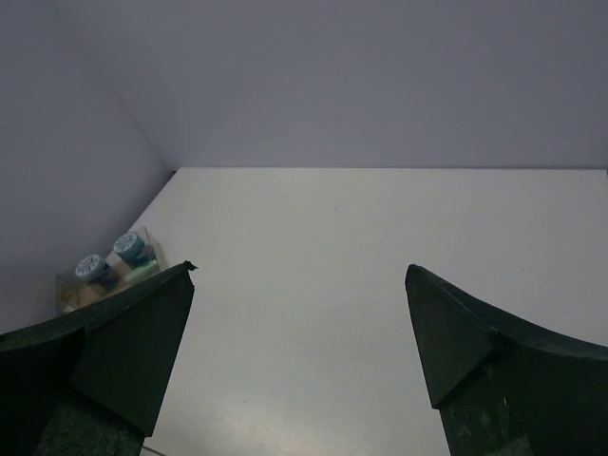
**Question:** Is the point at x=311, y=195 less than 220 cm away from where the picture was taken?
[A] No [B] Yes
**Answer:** B

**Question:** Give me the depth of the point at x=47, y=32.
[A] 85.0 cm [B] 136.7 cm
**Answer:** A

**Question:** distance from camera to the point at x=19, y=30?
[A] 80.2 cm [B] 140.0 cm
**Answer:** A

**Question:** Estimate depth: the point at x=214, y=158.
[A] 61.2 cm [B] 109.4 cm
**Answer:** B

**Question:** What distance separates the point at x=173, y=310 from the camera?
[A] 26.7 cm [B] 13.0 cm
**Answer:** B

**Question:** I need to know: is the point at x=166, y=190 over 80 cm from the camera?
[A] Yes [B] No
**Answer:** A

